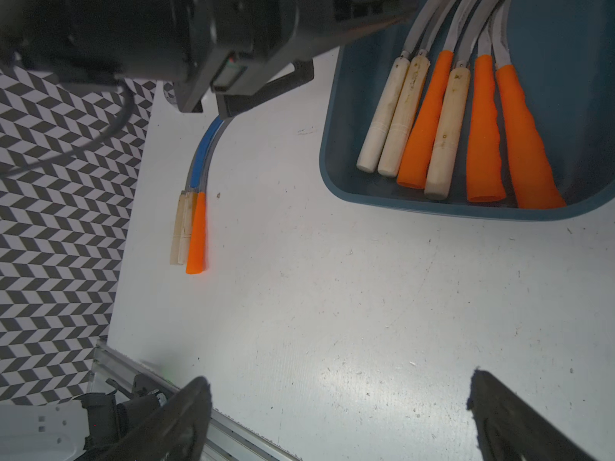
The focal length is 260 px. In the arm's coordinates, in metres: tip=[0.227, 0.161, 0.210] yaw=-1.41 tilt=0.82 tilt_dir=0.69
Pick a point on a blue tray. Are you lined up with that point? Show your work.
Blue tray: pixel (590, 50)
Spot straight below the gripper: (413, 329)
Error right in the picture ≈ 0.166 m
Error up in the picture ≈ 0.227 m
Picture right, in the arm's axes = (cos(yaw), sin(yaw)) = (cos(-1.41), sin(-1.41)) = (0.160, -0.987)
Picture up, in the arm's axes = (-sin(yaw), cos(yaw)) = (0.987, 0.160)
Move = error right × picture right + error up × picture up = 0.166 × (0.160, -0.987) + 0.227 × (0.987, 0.160) = (0.251, -0.128) m
New position = tip + move = (0.227, 0.161) + (0.251, -0.128) = (0.478, 0.033) m
Length of the move = √(0.251² + (-0.128)²) = 0.282 m
Lined up (within 0.02 m)? 0.282 ≥ 0.02, so no
